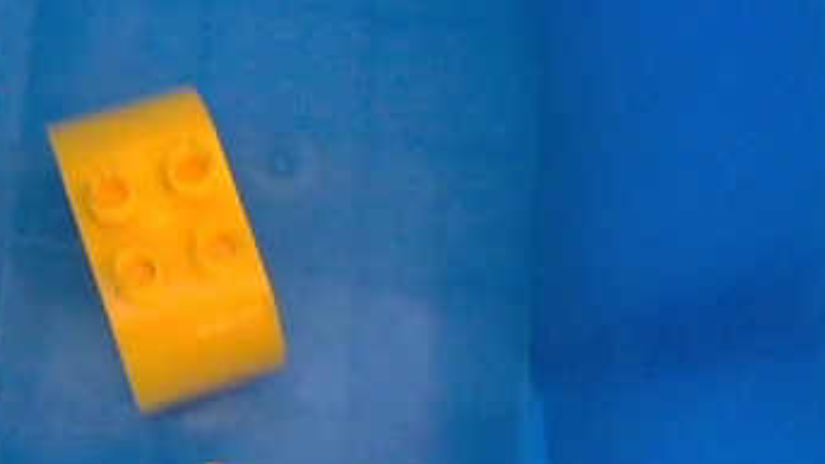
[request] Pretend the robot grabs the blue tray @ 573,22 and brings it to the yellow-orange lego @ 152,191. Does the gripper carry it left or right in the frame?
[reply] left
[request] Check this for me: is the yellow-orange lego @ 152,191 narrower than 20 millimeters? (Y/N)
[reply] N.
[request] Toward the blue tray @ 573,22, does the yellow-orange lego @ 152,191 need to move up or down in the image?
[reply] up
